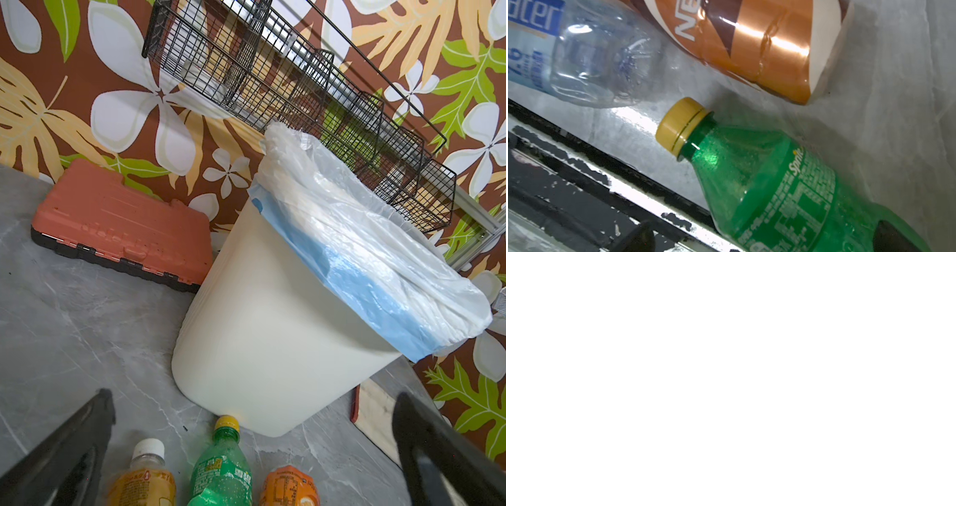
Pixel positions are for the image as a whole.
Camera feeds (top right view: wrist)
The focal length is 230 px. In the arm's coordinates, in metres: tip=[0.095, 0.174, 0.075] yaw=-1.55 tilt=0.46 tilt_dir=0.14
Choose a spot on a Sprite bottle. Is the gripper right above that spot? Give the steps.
Sprite bottle: at (775, 208)
Spot straight below the gripper: (760, 224)
Error right in the image: about 0.007 m
Error up in the image: about 0.007 m
Image right, in the arm's axes = (cos(yaw), sin(yaw)) = (cos(-1.55), sin(-1.55)) = (0.021, -1.000)
Image up, in the arm's axes = (-sin(yaw), cos(yaw)) = (1.000, 0.021)
Move = error right * image right + error up * image up = 0.007 * (0.021, -1.000) + 0.007 * (1.000, 0.021) = (0.007, -0.007) m
Target = tip + move = (0.095, 0.174) + (0.007, -0.007) = (0.102, 0.167) m
Distance to move = sqrt(0.007^2 + (-0.007)^2) = 0.010 m
Lined up (within 0.02 m)? 0.010 < 0.02, so yes
